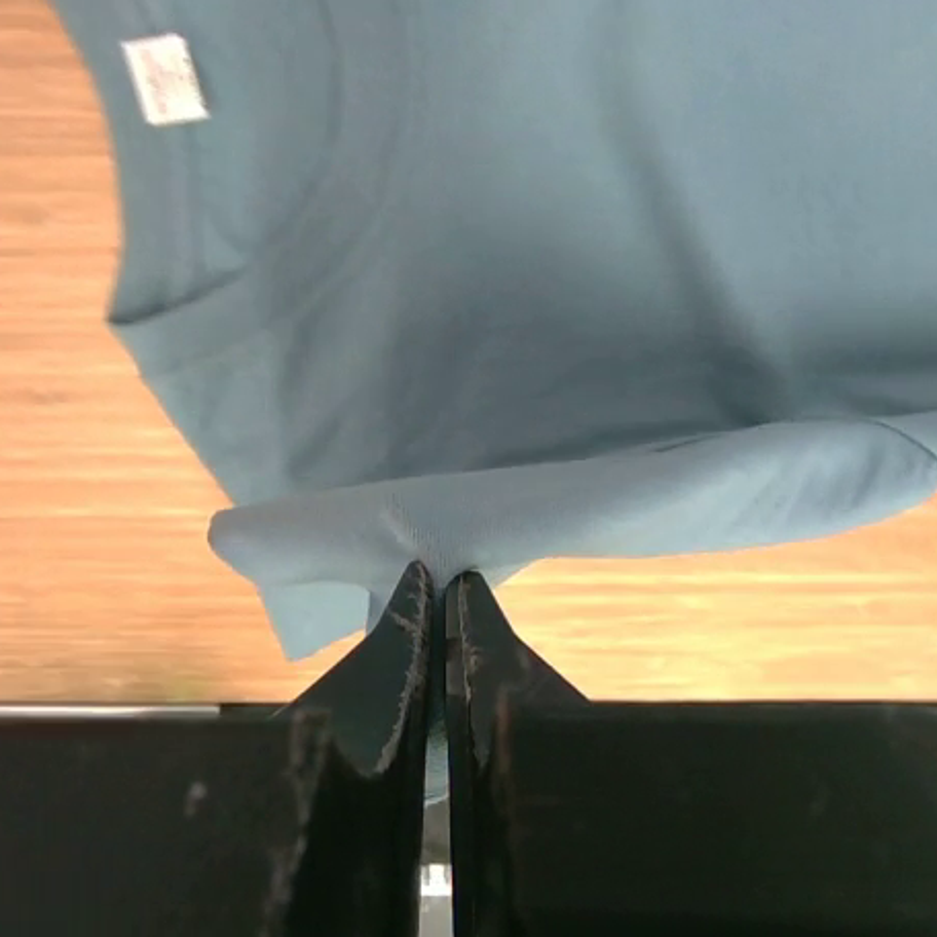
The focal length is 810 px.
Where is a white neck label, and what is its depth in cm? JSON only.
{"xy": [165, 77], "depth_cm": 27.0}
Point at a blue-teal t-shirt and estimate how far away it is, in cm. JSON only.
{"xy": [627, 231], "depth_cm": 29.2}
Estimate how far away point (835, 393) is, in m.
0.317
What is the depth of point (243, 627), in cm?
36.4
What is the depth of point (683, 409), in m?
0.320
